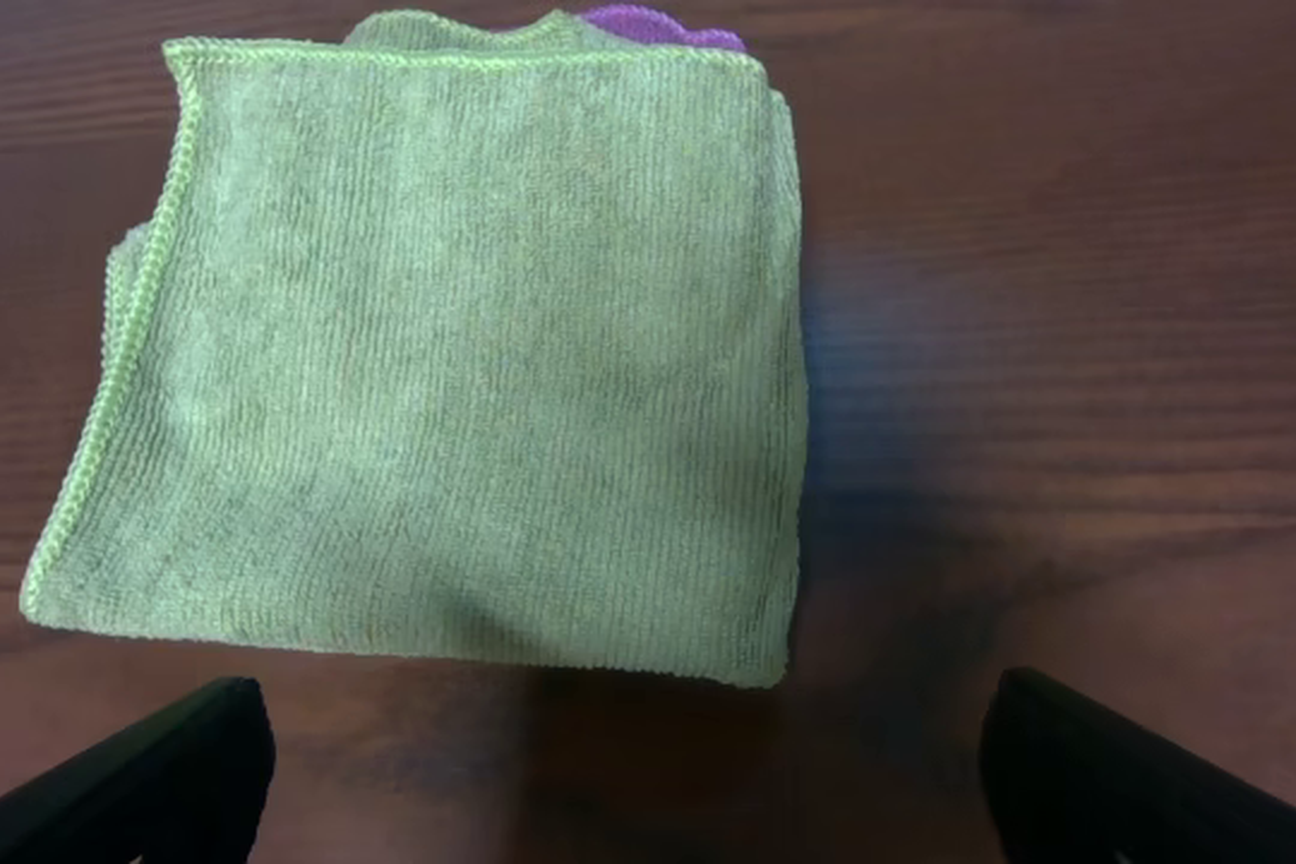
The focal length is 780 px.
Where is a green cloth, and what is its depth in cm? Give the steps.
Pixel: (447, 430)
Endpoints: (108, 306), (799, 362)
Span in pixels = sqrt((799 - 108)**2 + (362 - 306)**2) = 693 px
Real span ~ 15.1 cm
Distance = focal length * real span / span in pixels = 780 * 15.1 / 693 = 17.0 cm
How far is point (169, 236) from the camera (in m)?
0.169
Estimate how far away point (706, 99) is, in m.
0.158
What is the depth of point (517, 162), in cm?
16.1
